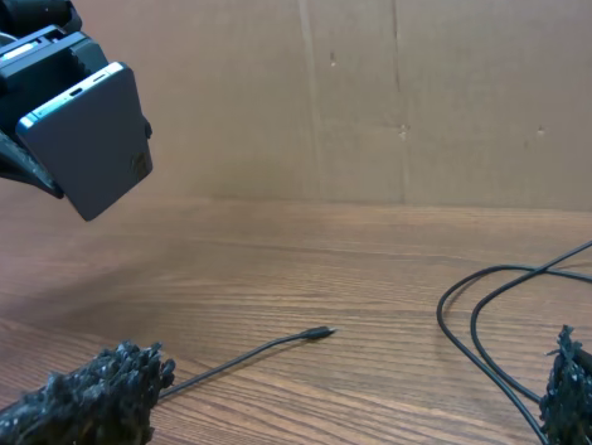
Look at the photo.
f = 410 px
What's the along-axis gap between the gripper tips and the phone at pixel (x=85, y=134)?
That'd be 7.6 inches.
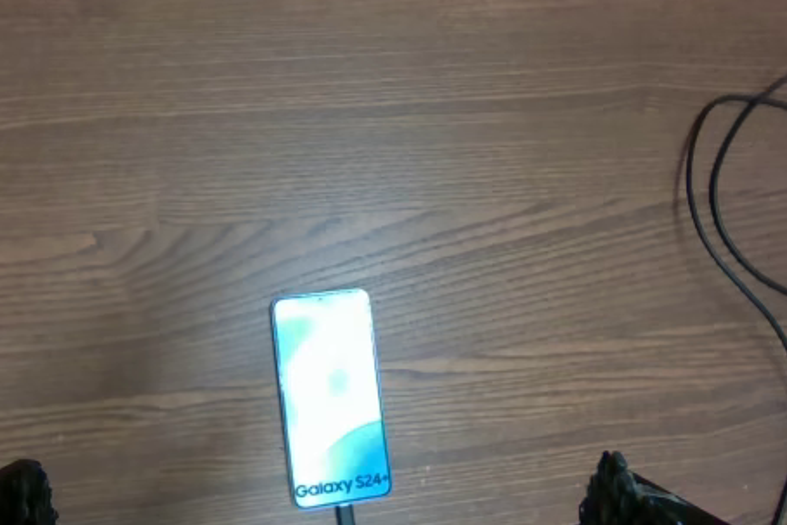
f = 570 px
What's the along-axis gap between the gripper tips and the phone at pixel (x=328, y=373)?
That'd be 11.3 inches.
